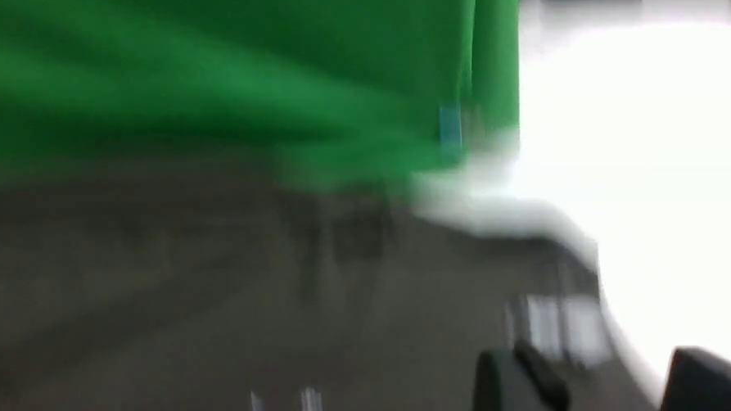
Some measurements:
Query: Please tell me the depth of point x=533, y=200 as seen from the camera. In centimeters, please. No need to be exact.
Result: 69 centimeters
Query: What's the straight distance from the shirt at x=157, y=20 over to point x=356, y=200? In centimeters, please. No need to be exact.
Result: 24 centimeters
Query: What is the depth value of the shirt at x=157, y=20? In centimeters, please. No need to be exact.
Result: 65 centimeters
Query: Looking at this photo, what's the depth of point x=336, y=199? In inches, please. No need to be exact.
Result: 27 inches
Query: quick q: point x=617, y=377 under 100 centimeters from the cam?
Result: Yes
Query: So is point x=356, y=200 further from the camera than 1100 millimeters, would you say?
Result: No
